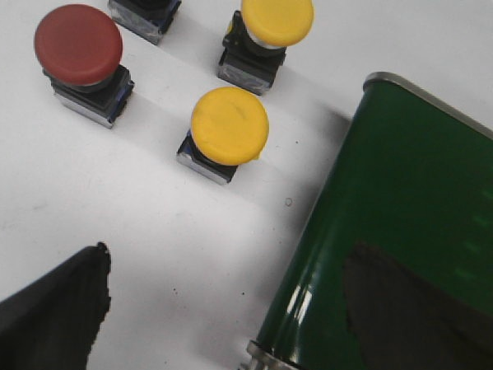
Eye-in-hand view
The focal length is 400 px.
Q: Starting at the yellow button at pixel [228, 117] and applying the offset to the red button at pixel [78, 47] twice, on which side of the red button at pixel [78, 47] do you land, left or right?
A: left
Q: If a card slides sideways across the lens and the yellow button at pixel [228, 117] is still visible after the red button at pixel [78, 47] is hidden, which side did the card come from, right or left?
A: left
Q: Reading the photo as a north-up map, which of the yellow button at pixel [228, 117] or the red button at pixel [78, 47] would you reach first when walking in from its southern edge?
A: the yellow button
